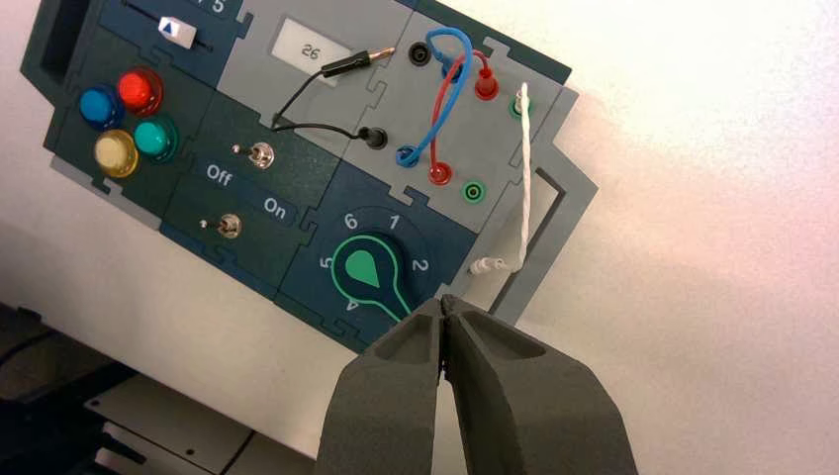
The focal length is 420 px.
Estimate the red button at 140,84's real width, not how big it looks in the image. I need it in cm. -> My estimate is 2.8 cm.
the depth at the red button at 140,84 in cm? -> Looks like 28.3 cm.
